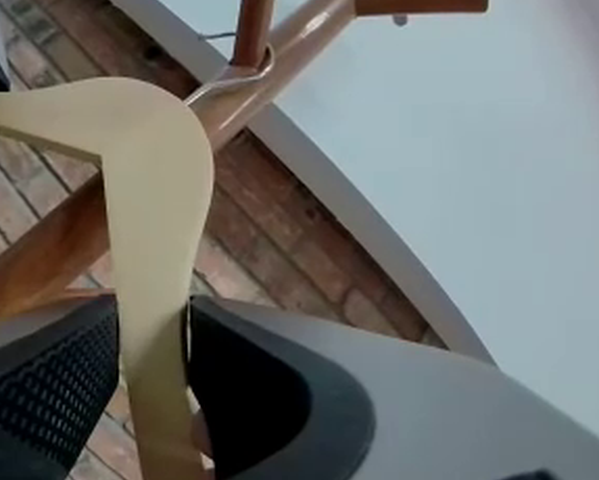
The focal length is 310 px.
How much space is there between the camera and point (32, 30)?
0.314 meters

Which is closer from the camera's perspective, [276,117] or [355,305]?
[276,117]

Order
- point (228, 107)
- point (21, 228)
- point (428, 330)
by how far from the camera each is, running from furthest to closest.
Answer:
1. point (428, 330)
2. point (21, 228)
3. point (228, 107)

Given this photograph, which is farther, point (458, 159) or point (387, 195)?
point (458, 159)

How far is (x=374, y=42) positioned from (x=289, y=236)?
31.9cm

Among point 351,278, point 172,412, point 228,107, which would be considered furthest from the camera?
point 351,278

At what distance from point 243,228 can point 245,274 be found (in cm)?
6.9

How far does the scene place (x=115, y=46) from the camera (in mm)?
390

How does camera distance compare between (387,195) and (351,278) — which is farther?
(351,278)

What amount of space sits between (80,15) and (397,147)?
56.5 cm

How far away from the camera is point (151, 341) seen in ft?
0.342

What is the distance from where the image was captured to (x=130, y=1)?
31.3cm

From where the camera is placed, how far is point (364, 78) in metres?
0.413

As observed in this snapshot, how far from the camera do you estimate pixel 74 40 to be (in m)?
0.354

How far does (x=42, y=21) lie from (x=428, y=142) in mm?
666

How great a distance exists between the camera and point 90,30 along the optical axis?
367 mm

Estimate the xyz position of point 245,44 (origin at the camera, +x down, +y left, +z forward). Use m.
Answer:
(-0.095, 0.021, 0.136)

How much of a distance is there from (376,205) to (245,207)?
0.190 metres

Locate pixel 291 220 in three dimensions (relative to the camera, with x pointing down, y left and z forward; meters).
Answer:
(-0.031, 0.013, 0.523)

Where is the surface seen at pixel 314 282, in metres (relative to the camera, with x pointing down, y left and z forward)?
(0.067, -0.024, 0.540)

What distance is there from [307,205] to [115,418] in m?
0.441

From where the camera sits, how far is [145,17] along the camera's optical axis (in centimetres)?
33.5

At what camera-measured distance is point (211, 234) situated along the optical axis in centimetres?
46.4
